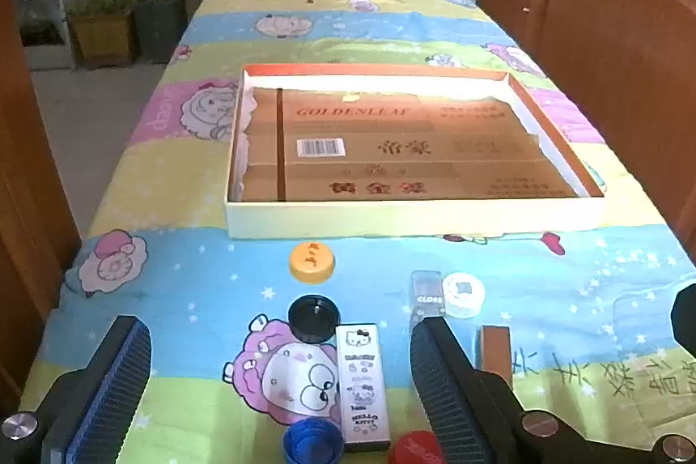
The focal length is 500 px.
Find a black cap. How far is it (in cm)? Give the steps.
Position in the image: (314, 318)
Edges: (287, 319), (340, 319)
Size in pixels = 340 - 287 = 53 px
Actual size: about 3.2 cm
Distance = focal length * actual size / size in pixels = 500 * 3.2 / 53 = 30.2 cm
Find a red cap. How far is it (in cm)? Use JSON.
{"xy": [417, 460], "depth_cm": 21.6}
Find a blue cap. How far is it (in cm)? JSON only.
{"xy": [311, 448], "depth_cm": 22.9}
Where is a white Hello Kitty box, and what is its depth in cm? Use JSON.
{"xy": [364, 387], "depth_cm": 25.4}
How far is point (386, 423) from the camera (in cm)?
23.6
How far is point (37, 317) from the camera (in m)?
0.304
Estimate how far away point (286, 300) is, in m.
0.315
